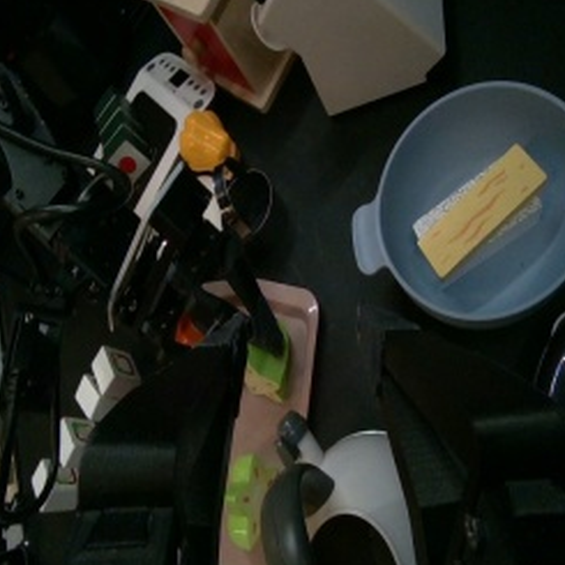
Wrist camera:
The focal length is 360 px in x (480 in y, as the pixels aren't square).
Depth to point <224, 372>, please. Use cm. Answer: 11.6 cm
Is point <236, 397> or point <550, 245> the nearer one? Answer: point <236, 397>
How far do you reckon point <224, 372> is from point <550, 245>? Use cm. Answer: 22.5 cm
